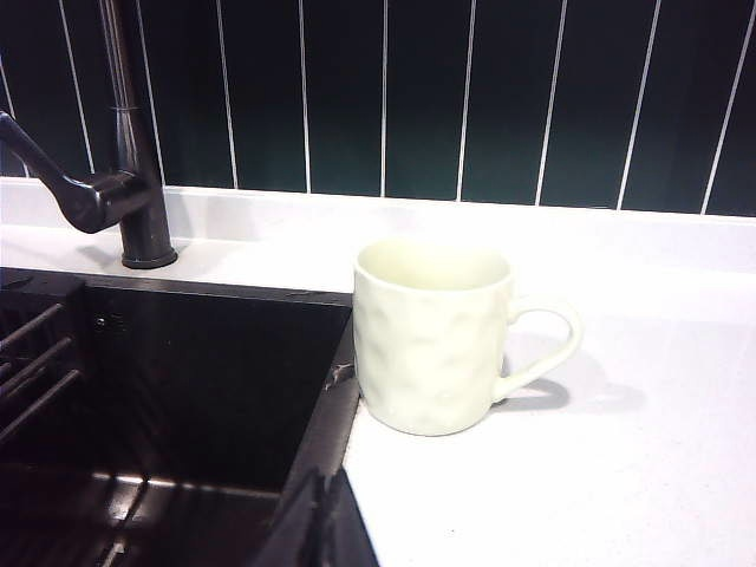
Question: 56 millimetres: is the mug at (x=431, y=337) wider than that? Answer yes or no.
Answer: yes

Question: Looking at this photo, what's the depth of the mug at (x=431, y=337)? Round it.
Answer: About 27 centimetres.

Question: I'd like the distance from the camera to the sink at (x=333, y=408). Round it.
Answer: Approximately 32 centimetres.

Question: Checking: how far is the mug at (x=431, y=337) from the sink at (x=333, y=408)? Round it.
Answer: The distance is about 8 centimetres.

